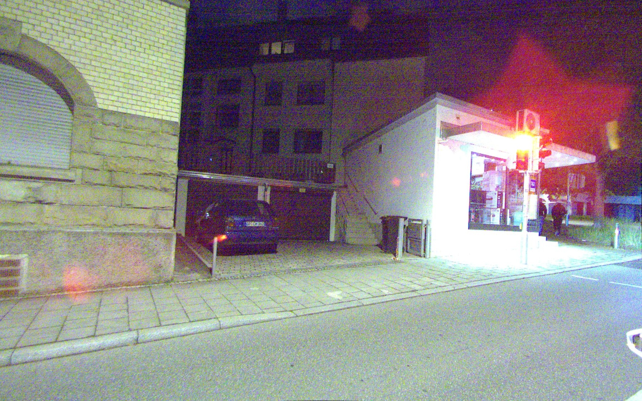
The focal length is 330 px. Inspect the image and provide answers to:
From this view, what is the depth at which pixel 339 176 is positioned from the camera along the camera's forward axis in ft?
57.2

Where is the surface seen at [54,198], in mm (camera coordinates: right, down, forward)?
(-3960, -63, 4846)

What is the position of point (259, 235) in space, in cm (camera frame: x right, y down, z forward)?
(-160, 77, 821)

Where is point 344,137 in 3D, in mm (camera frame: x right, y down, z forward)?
(1109, -3337, 17449)

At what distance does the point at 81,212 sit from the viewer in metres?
4.98

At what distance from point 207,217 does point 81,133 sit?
13.1ft

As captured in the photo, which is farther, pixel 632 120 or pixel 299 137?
pixel 299 137

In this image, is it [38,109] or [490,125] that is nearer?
[38,109]

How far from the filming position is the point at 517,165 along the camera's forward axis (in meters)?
8.43

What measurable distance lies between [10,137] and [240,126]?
48.4ft

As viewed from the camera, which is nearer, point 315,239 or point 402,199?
point 402,199

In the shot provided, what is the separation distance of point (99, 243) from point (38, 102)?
2184 mm

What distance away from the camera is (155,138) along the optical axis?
5508 millimetres

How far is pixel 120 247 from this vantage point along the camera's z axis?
519cm

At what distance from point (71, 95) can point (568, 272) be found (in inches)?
401

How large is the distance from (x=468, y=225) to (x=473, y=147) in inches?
87.6

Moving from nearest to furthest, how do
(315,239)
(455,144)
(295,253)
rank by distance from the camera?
(295,253) → (455,144) → (315,239)

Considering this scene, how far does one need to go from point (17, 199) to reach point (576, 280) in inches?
389

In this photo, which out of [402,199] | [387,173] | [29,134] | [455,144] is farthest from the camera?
[387,173]

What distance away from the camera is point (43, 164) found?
4.93 meters

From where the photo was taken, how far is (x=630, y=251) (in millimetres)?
10601

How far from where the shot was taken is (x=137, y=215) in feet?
17.6

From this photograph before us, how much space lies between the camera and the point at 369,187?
43.3 feet
